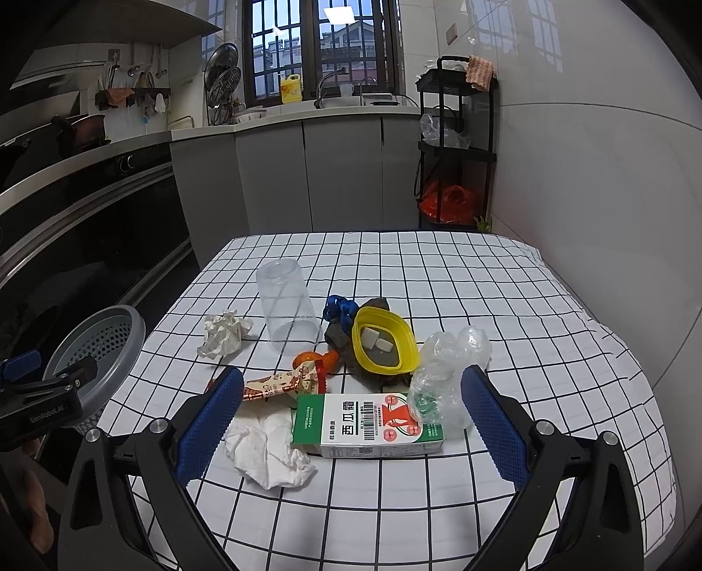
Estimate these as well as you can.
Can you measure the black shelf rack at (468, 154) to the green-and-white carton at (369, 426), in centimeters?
It comes to 87.7 centimeters.
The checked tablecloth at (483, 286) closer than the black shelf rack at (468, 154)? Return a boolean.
true
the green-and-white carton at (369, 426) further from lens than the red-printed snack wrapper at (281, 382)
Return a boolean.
false
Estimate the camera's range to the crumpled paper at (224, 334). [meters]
Close to 0.295 meters.
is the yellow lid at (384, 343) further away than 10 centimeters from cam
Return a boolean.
true
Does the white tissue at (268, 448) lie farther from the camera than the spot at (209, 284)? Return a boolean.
false
